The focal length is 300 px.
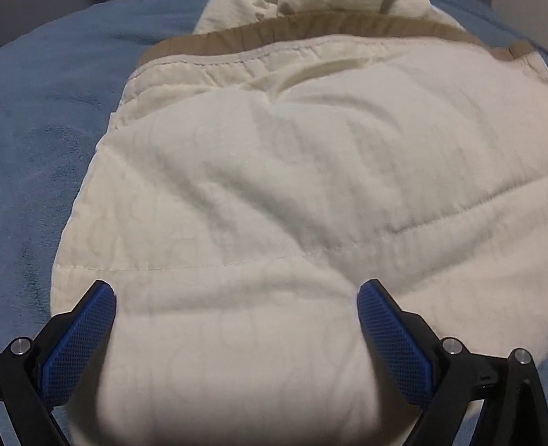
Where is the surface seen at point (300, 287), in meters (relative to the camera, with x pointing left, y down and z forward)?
(-0.011, 0.025, 0.114)

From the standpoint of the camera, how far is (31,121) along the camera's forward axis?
224mm

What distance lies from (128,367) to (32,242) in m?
0.130

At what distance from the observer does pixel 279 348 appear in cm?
10.1

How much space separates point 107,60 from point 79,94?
75 millimetres

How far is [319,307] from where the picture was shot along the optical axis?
110 millimetres

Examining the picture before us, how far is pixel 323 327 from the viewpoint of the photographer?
10.5cm

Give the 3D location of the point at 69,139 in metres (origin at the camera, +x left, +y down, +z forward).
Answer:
(0.176, -0.070, 0.203)

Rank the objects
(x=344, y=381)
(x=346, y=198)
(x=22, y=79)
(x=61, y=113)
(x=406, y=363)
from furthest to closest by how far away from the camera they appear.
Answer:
(x=22, y=79)
(x=61, y=113)
(x=346, y=198)
(x=344, y=381)
(x=406, y=363)

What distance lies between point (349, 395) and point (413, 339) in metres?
0.035

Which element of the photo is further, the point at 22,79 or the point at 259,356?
the point at 22,79

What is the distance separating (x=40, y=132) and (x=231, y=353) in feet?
0.906

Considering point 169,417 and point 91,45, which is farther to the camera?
point 91,45

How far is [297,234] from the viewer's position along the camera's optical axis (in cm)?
12.3

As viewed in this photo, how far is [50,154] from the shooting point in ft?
0.641

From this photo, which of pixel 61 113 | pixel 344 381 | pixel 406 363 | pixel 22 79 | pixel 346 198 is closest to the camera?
pixel 406 363

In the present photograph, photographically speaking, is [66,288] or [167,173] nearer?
[66,288]

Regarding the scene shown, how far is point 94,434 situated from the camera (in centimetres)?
8.2

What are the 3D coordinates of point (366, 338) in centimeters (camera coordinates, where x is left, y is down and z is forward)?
(-3.5, 4.3, 10.1)

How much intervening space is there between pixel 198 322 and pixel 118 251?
1.94 inches

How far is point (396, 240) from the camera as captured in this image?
0.117 m

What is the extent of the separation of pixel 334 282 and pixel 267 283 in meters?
0.027

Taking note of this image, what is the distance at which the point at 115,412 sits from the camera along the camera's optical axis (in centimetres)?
8.5
